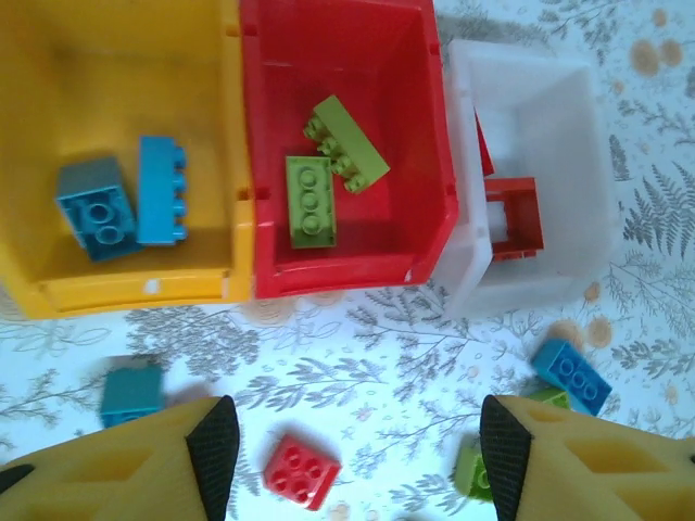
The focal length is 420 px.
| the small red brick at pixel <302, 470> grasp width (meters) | 0.045 |
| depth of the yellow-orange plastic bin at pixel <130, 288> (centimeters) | 23.3 |
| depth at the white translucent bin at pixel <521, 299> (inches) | 12.4 |
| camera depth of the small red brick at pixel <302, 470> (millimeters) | 274 |
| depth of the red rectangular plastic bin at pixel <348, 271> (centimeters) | 27.1 |
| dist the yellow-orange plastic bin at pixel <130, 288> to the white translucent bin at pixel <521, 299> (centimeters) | 26.3 |
